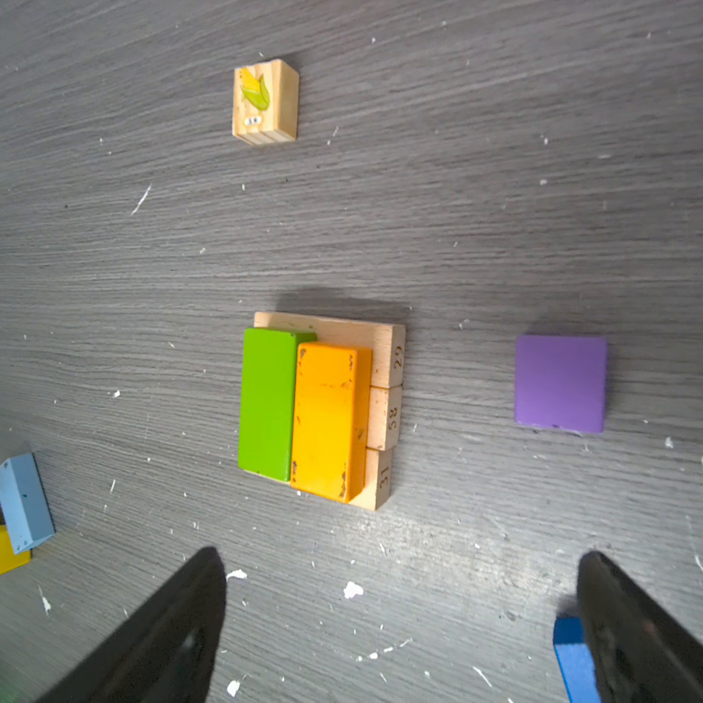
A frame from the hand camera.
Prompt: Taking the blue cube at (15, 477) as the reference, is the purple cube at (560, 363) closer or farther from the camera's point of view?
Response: closer

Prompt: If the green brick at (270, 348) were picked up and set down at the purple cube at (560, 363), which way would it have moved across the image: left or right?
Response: right

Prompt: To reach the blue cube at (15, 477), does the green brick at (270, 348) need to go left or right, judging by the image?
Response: left

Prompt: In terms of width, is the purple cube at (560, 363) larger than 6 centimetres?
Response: no

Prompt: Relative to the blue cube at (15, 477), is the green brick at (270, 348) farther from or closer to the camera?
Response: closer

